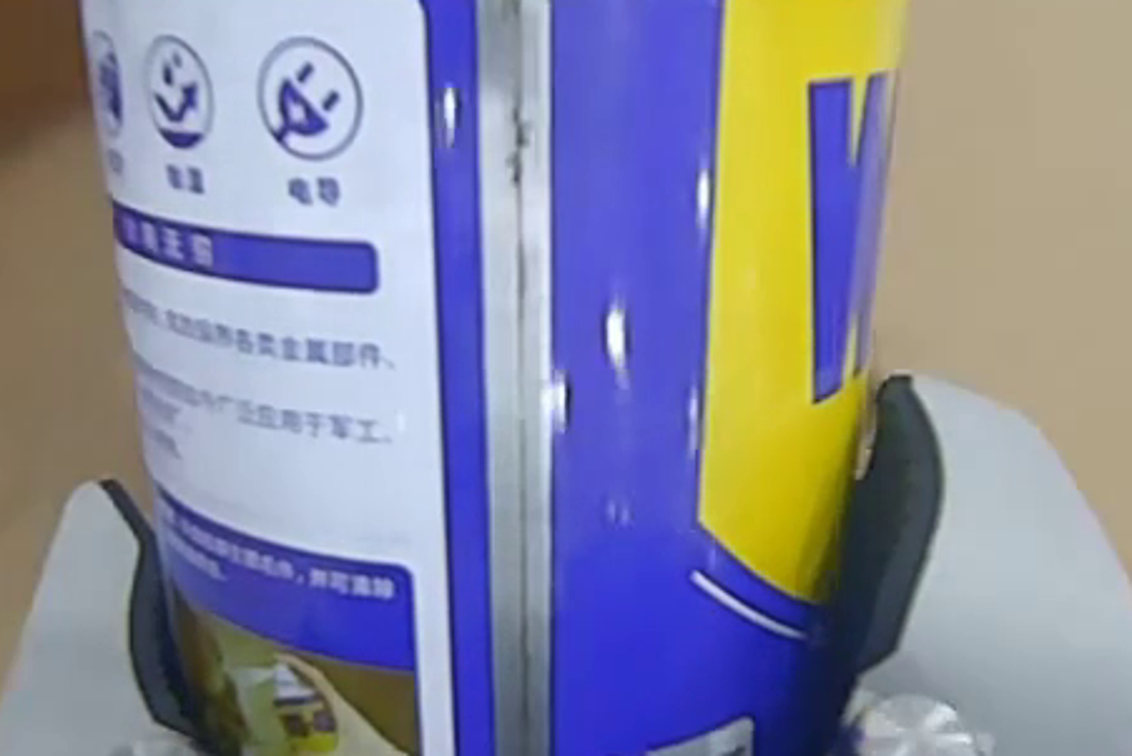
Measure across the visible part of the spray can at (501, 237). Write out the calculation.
Physical size ≈ 5.7 cm
Opposite edges: (116, 237), (877, 237)
Size in pixels = 877 - 116 = 761 px
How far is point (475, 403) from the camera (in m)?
0.08
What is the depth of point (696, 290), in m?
0.08
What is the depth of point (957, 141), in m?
0.21
